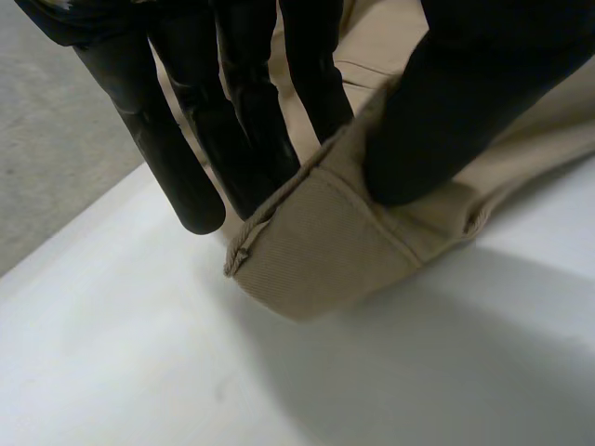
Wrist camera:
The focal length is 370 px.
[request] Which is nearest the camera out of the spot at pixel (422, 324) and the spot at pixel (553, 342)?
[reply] The spot at pixel (553, 342).
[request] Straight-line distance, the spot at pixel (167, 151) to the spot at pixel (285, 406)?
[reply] 0.161 metres.
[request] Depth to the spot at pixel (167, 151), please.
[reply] 0.122 metres.
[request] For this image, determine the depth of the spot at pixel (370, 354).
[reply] 0.215 metres.
